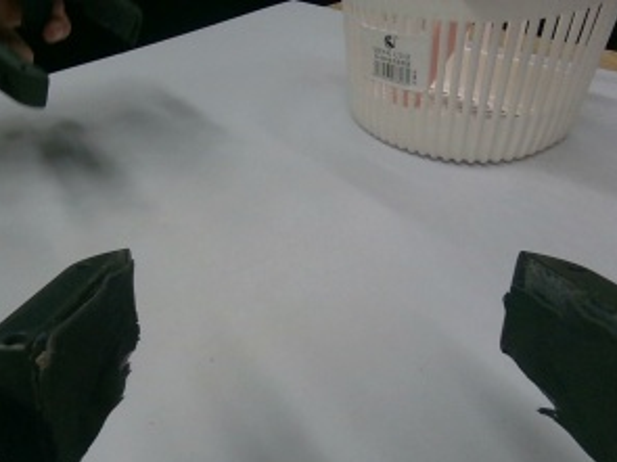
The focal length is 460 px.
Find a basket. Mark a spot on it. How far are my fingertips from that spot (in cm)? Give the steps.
Where the fingertips would meet: at (309, 276), depth ≈ 11.2 cm
Basket: at (480, 74), depth ≈ 24.0 cm
Ahead = object depth - fingertip depth = 24.0 - 11.2 = 12.8 cm
Right of the fingertips ≈ 10.1 cm
Down from the fingertips ≈ -10.0 cm
Total distance = sqrt(ahead^2 + right^2 + down^2) = sqrt(12.8^2 + 10.1^2 + (-10.0)^2) = 19.1 cm
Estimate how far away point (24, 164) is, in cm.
34.9
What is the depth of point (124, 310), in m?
0.09
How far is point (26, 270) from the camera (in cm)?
25.1
